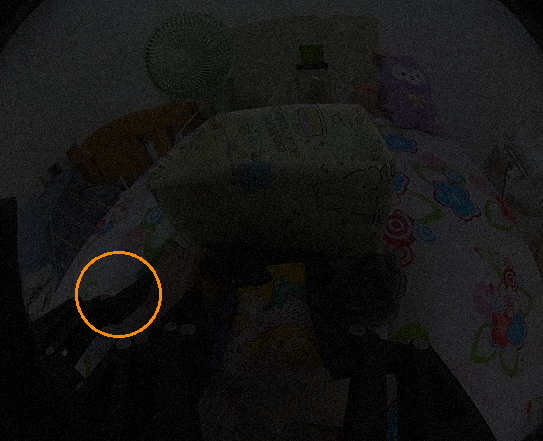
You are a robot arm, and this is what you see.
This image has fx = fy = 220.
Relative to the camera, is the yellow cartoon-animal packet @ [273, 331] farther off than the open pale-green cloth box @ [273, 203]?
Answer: nope
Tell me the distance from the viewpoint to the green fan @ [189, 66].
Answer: 33.3 cm
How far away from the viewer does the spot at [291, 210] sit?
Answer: 15.9 cm
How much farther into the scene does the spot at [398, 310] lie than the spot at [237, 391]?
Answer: 2.4 cm
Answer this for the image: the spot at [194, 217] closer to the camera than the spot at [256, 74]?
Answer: yep
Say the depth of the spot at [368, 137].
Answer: 17.1 cm
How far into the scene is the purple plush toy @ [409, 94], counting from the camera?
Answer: 35.6 cm
